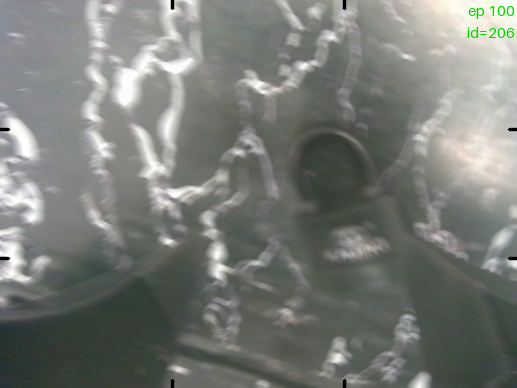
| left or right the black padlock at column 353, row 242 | Right. |
